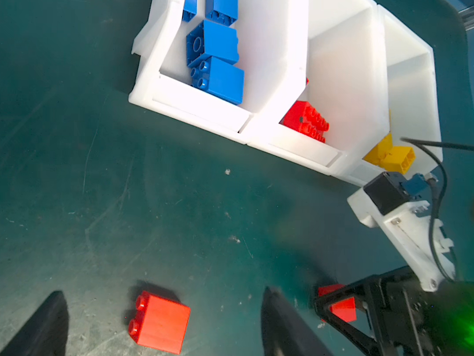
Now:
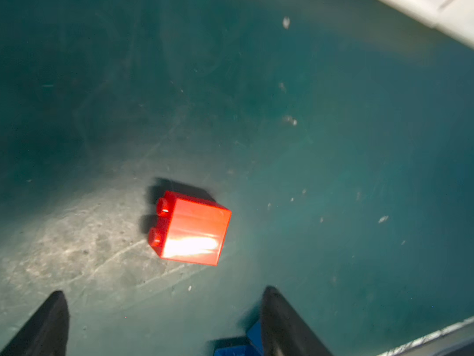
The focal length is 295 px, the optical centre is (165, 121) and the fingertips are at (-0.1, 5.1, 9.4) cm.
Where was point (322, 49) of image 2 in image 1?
[254, 189]
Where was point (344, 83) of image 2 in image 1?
[273, 213]
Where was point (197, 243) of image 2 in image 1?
[164, 333]
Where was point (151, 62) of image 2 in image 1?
[137, 198]
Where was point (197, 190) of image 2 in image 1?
[166, 291]
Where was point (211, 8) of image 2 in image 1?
[177, 164]
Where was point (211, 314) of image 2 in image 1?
out of view
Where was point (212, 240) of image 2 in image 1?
[175, 331]
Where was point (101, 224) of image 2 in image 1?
[95, 315]
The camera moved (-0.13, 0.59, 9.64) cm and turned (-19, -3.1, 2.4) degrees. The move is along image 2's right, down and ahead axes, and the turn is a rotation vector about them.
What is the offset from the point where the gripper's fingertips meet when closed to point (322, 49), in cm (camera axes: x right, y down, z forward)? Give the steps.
Same point in image 1: (254, 189)
Lens distortion: small
Without the rotation = (254, 189) rotated by (19, 3.1, -2.4) degrees = (271, 86)
Shift in x = 271 − 322 = -51 px
Pixels from centre = 271 − 165 = 106 px
Depth = (focal length × move right − pixels from centre × move ahead) ÷ shift = (295 × (-0.13) − 106 × 9.64) ÷ (-51) = (-38.35 − 1021.84) ÷ (-51) = -1060.19 ÷ (-51) = 20.8 cm
Right of the camera ≈ 11.1 cm
Down from the camera ≈ -4.7 cm
From the fingertips = (right, down, depth) − fingertips = (11.1, -4.7, 20.8) − (-0.1, 5.1, 9.4) = (11.2, -9.8, 11.4) cm
Between the fingers? no
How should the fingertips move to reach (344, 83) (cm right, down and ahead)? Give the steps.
Same point in image 1: (273, 213)
Lens distortion: small
Without the rotation = (273, 213) rotated by (19, 3.1, -2.4) degrees = (288, 108)
Shift in x = 288 − 344 = -56 px
Pixels from centre = 288 − 165 = 123 px
Depth = (focal length × move right − pixels from centre × move ahead) ÷ shift = (295 × (-0.13) − 123 × 9.64) ÷ (-56) = (-38.35 − 1185.72) ÷ (-56) = -1224.07 ÷ (-56) = 21.9 cm
Right of the camera ≈ 13.3 cm
Down from the camera ≈ -2.6 cm
From the fingertips = (right, down, depth) − fingertips = (13.3, -2.6, 21.9) − (-0.1, 5.1, 9.4) = (13.4, -7.7, 12.5) cm
Between the fingers? no
